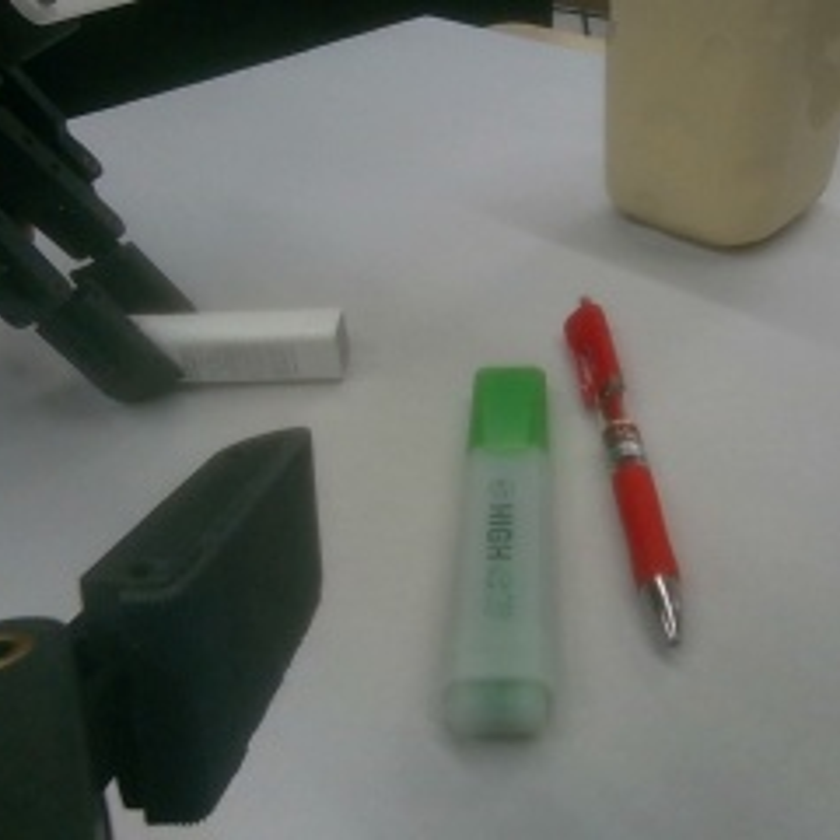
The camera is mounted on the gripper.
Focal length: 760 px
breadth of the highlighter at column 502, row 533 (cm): 2.5
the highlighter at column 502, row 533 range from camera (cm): 19.4
